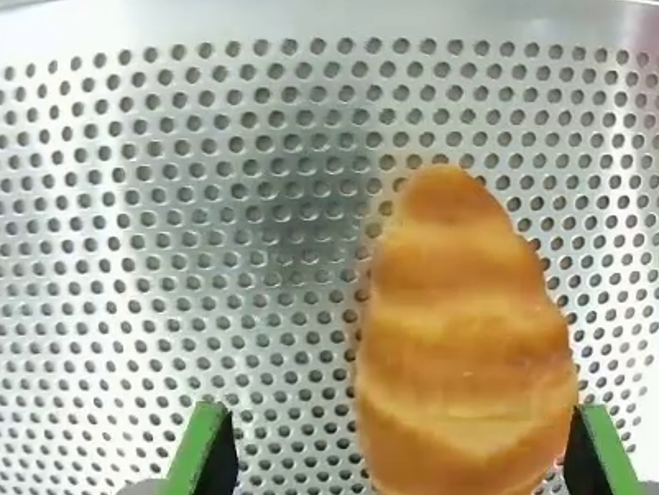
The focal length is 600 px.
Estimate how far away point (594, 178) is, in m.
0.19
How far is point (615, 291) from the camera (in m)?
0.20
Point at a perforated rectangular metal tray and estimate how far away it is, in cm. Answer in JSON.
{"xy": [142, 163], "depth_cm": 16.6}
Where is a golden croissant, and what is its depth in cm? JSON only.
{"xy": [467, 383], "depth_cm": 15.2}
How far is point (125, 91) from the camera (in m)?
0.16
